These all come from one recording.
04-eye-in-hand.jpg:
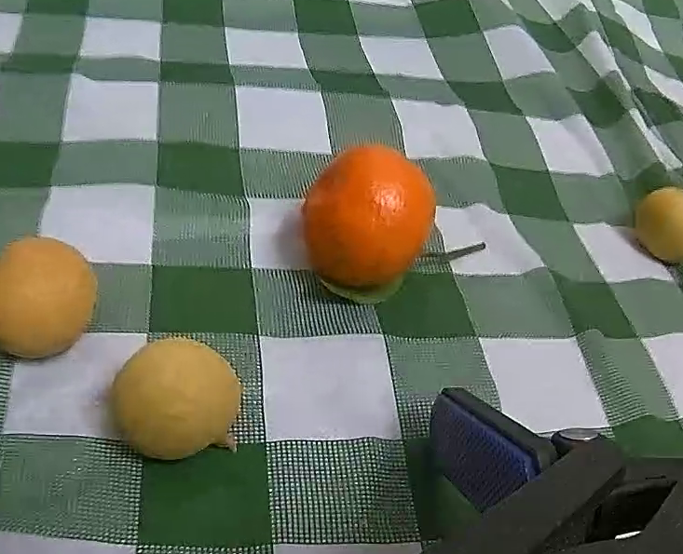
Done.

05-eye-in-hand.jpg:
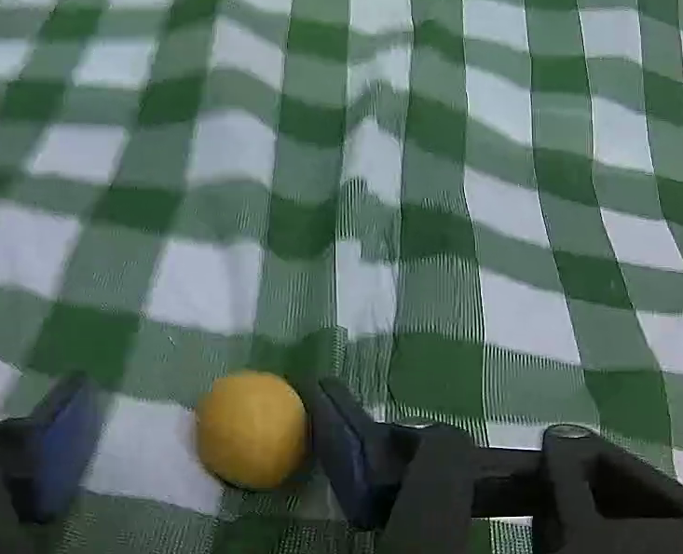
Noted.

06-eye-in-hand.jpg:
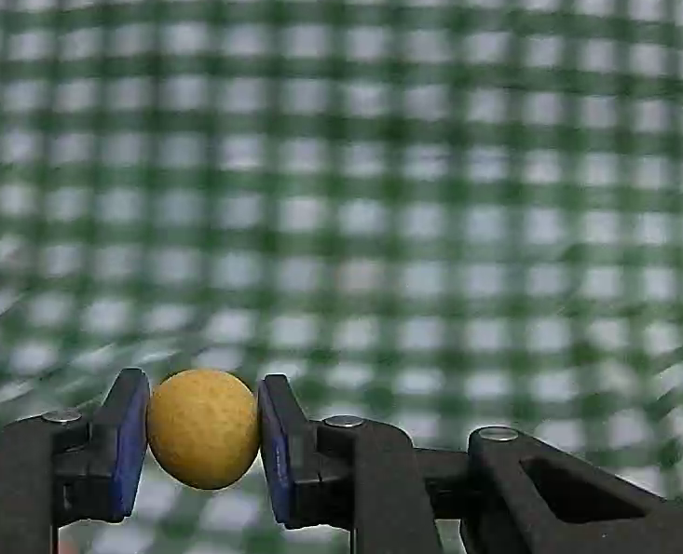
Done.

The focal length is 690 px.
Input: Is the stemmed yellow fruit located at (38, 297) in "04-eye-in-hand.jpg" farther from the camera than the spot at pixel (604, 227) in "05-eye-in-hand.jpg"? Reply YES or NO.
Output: NO
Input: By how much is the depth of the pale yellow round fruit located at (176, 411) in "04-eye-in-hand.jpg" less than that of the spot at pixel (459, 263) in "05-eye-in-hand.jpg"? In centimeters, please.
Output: 8.0 centimeters
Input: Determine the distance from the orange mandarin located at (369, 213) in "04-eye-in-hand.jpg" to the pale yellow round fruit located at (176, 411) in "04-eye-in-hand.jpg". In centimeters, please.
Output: 7.2 centimeters
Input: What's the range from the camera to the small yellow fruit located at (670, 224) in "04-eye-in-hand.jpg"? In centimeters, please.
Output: 23.1 centimeters
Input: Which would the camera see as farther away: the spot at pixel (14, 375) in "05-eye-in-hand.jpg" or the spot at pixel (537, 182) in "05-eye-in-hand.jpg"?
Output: The spot at pixel (537, 182) in "05-eye-in-hand.jpg"
